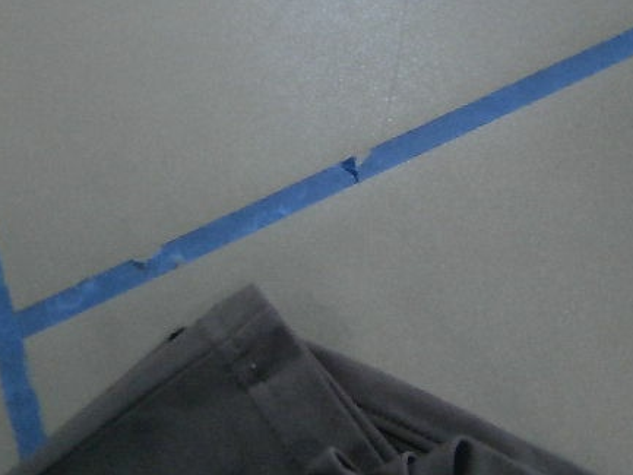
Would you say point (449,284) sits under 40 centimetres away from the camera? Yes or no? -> Yes.
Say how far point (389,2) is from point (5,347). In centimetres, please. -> 18.6 centimetres.
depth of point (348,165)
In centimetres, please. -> 23.4 centimetres.
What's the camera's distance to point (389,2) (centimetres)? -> 25.8 centimetres.
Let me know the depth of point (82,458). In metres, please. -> 0.209 metres.
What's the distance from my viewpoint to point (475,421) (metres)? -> 0.201 metres.
